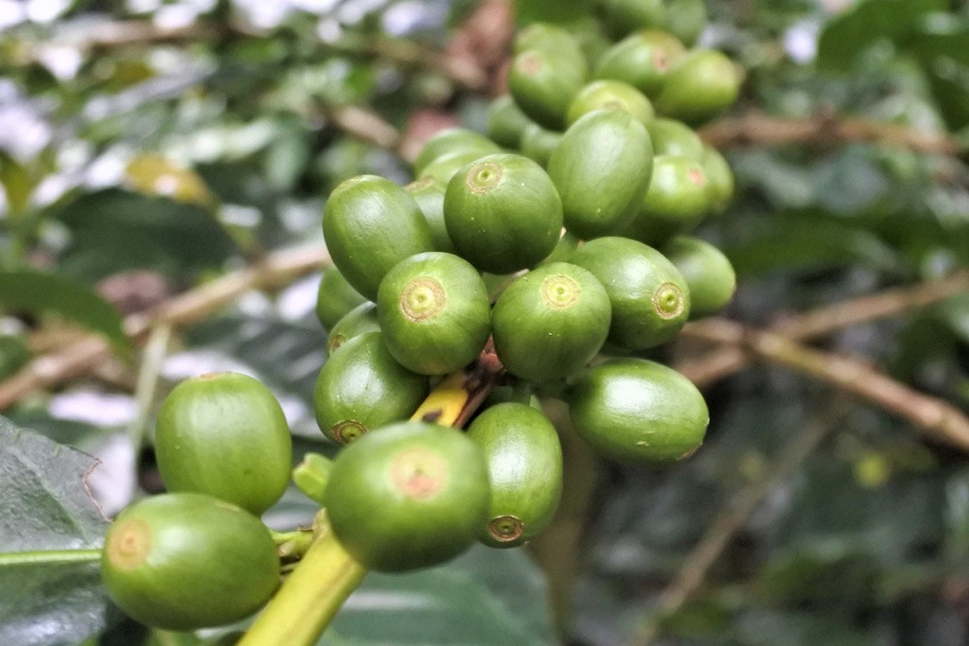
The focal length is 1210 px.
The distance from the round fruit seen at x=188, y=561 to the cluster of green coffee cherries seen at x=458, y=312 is 0.031 m.
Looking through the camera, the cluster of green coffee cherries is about 0.109 m away.
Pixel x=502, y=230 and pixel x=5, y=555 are 0.058 m apart.
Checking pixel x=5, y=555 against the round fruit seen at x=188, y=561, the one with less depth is the round fruit seen at x=188, y=561.
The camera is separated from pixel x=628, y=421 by 0.116 m.
